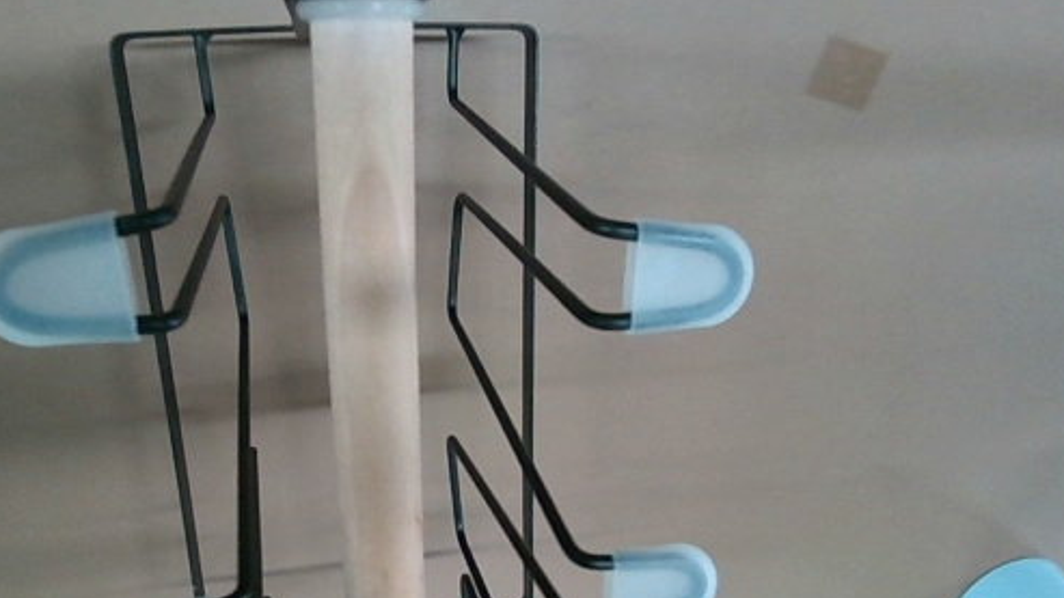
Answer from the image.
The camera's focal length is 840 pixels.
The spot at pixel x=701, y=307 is 19.1 cm above the work surface.
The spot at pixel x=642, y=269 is 19.1 cm above the work surface.
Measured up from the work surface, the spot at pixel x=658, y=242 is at 19.1 cm.
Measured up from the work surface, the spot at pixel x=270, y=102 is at 0.0 cm.
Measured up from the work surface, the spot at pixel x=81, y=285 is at 19.2 cm.
